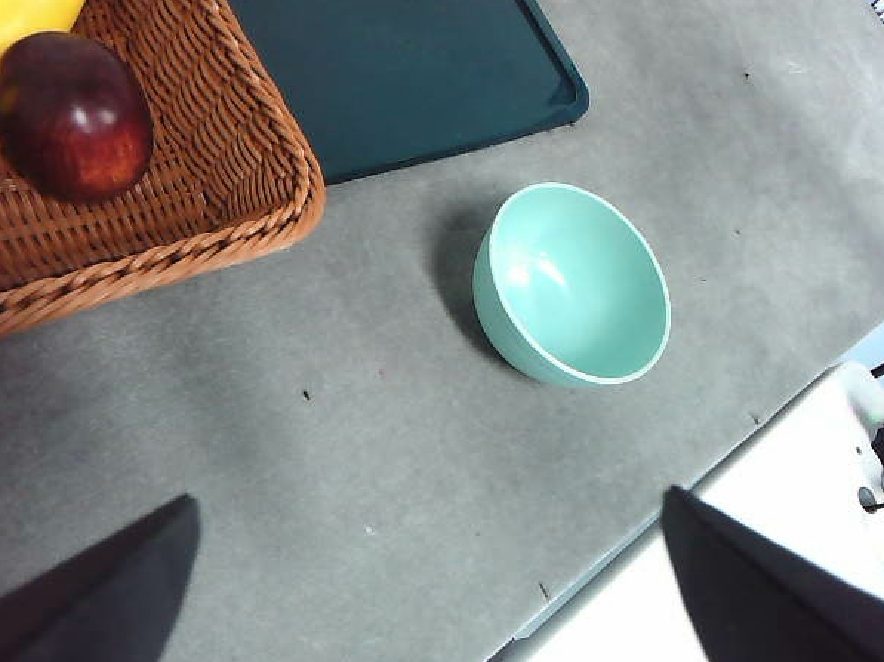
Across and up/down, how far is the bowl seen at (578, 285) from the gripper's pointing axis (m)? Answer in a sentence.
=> To center the bowl seen at (578, 285) on the tool axis, the gripper moves 0.090 m to the right and 0.041 m down.
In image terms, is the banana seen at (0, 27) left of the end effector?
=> Yes.
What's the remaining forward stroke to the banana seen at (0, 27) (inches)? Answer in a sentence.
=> In the gripper's forward direction, the gap from the tips to the banana seen at (0, 27) measures 7.8 in.
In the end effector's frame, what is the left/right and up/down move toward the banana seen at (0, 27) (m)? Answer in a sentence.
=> To line the gripper up with the banana seen at (0, 27) in its own frame, it should move 0.178 m to the left and 0.098 m up.
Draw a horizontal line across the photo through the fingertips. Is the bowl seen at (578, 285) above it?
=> Yes.
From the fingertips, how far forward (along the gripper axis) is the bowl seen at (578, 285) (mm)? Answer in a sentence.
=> Measured along the approach axis, the fingertips are short of the bowl seen at (578, 285) by 306 mm.
